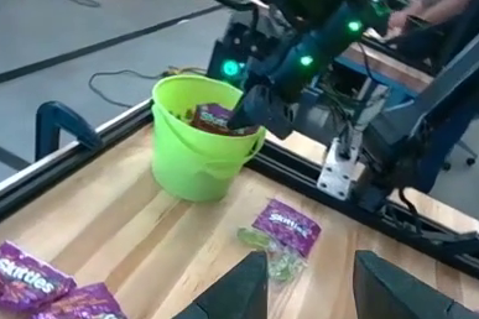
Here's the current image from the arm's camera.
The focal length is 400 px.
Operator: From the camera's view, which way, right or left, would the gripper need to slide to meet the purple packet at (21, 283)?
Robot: left
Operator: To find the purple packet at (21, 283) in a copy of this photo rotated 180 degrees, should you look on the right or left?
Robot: right
